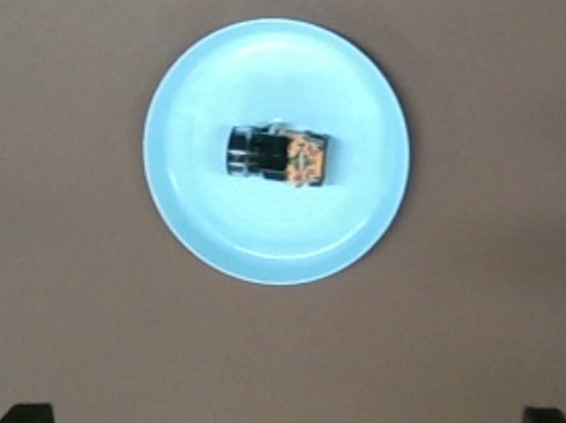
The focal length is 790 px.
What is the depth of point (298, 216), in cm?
55.9
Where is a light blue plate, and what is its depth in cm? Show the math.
Position in the image: (265, 72)
Edges: (143, 151), (408, 151)
Span in pixels = 408 - 143 = 265 px
True span ≈ 18.5 cm
Distance from the camera = focal length * true span / span in pixels = 790 * 18.5 / 265 = 55.2 cm
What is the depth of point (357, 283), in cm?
56.7
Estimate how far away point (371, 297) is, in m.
0.567
